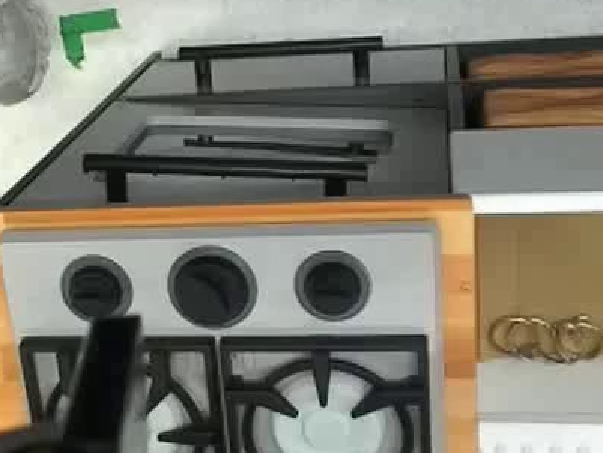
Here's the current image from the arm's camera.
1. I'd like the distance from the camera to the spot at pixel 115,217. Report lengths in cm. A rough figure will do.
That's 74 centimetres.
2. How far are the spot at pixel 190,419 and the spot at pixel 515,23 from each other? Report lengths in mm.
Just about 684 millimetres.
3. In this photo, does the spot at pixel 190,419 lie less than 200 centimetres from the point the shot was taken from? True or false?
True
